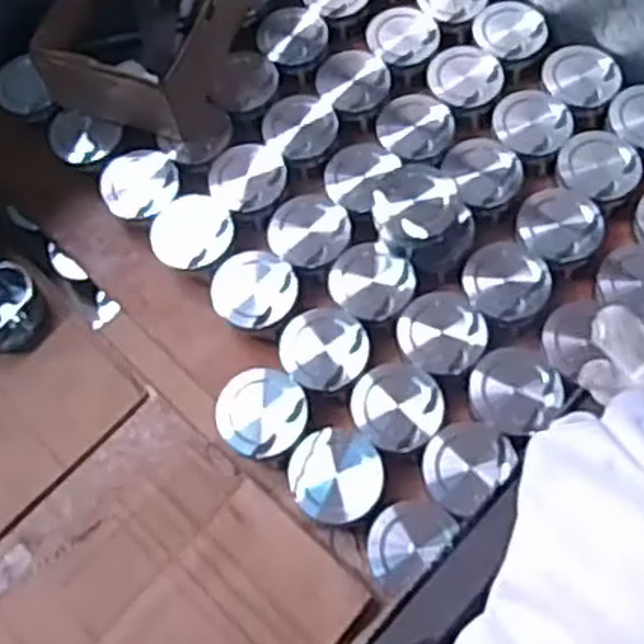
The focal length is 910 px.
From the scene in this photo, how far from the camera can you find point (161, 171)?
881 mm

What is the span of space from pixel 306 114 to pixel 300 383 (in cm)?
28.1

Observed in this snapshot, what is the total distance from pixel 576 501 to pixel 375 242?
55.4cm

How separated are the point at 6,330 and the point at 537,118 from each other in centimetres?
54.8

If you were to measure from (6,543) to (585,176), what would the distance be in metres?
0.617

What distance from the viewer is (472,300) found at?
31.95 inches

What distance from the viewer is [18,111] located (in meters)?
0.930

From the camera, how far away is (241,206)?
872 mm

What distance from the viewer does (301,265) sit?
84.4 cm

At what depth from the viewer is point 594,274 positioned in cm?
84.6

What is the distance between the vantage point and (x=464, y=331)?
802 millimetres

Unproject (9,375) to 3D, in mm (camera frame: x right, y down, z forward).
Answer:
(-296, 48, 870)

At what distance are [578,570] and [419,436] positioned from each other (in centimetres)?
47.0

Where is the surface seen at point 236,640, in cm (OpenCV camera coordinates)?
(-6.8, 24.8, 75.8)

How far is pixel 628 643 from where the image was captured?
286mm

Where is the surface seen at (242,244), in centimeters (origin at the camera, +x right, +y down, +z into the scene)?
(-7.6, -7.6, 86.1)

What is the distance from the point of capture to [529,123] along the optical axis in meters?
0.877
